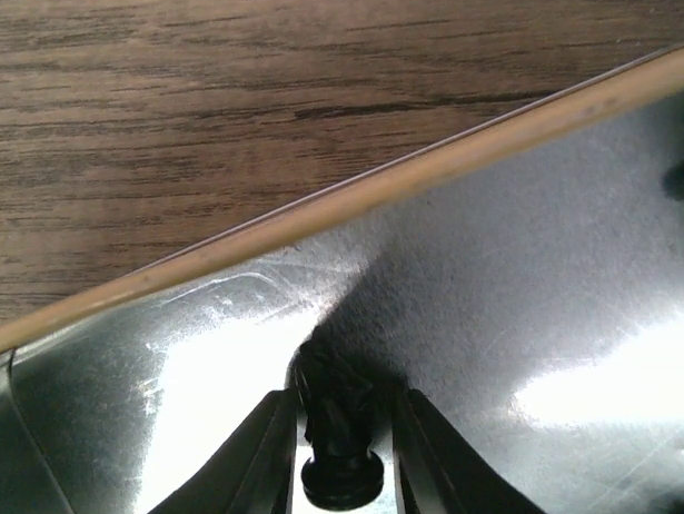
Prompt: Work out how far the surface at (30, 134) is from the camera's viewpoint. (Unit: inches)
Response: 3.8 inches

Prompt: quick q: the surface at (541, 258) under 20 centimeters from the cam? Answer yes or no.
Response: yes

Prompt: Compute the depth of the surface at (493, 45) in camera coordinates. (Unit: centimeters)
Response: 8.5 centimeters

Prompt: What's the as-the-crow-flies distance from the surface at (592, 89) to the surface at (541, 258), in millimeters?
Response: 34 millimeters

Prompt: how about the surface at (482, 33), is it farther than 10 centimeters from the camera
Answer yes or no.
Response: no

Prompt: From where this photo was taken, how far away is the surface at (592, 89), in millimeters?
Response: 83 millimeters

